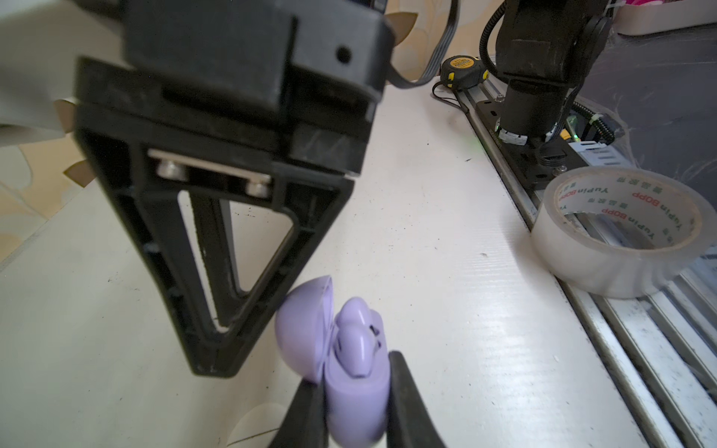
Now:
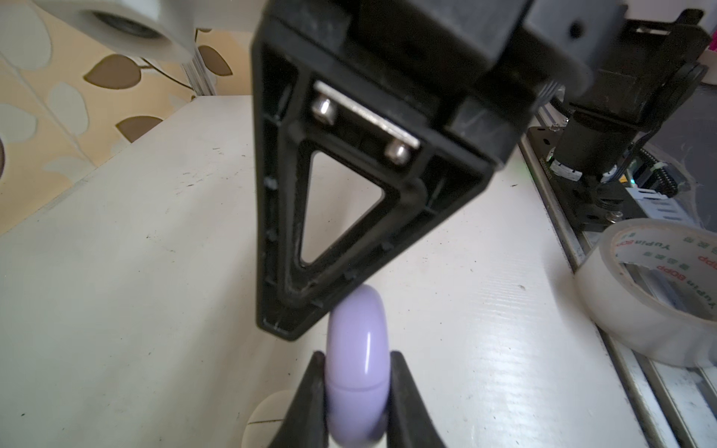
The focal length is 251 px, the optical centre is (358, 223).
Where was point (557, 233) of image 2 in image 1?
[512, 197]
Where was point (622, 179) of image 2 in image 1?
[565, 136]
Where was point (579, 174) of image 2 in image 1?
[525, 138]
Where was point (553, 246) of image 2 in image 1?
[509, 209]
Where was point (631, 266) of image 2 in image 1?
[580, 214]
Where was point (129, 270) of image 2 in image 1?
[92, 318]
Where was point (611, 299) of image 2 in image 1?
[561, 248]
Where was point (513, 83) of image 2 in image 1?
moved
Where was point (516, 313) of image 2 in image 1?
[481, 280]
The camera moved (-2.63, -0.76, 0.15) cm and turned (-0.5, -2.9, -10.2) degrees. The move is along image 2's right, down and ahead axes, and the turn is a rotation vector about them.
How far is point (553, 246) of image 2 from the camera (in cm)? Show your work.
In image 1: (509, 209)
Lens distortion: small
Corrected for the turn = (509, 209) rotated by (0.5, 2.9, 10.2) degrees = (527, 235)
Disparity in x = 527 - 553 = -26 px
Pixels from centre = 527 - 358 = 169 px
Depth = (focal length × move right - pixels from centre × move ahead) / disparity = (251 × (-2.63) - 169 × 0.15) / (-26) = (-660.13 - 25.35) / (-26) = -685.48 / (-26) = 26.4 cm
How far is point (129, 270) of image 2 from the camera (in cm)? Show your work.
In image 1: (92, 318)
Lens distortion: small
Corrected for the turn = (92, 318) rotated by (0.5, 2.9, 10.2) degrees = (107, 266)
Disparity in x = 107 - 129 = -22 px
Pixels from centre = 107 - 358 = -251 px
Depth = (focal length × move right - pixels from centre × move ahead) / disparity = (251 × (-2.63) - (-251) × 0.15) / (-22) = (-660.13 - (-37.65)) / (-22) = -622.48 / (-22) = 28.3 cm
